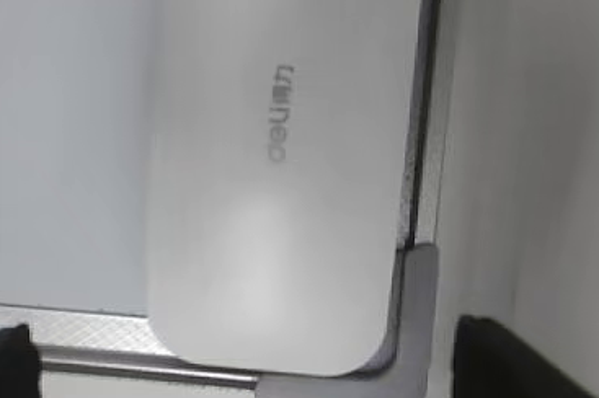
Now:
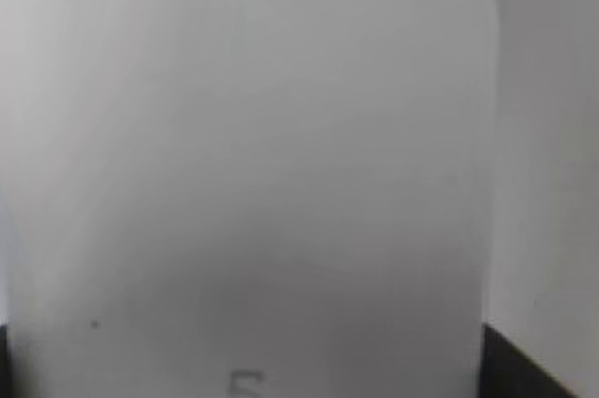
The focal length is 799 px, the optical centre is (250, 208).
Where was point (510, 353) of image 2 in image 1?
on the gripper
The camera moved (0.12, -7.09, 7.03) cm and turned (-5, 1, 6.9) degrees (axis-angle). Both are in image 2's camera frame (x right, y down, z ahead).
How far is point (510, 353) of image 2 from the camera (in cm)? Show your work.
Match in image 1: it moves with the camera, so can't triangulate
Depth ≈ 10.6 cm
